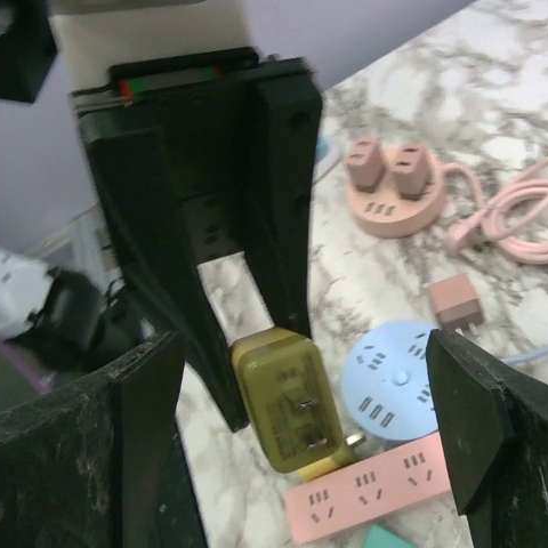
Prompt: Which side, left or right, should the arm veer to deliberately nudge the round blue socket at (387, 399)?
Response: Right.

Prompt: Which half of the photo could you skip when looking for the round blue socket, left or right?
Response: Left.

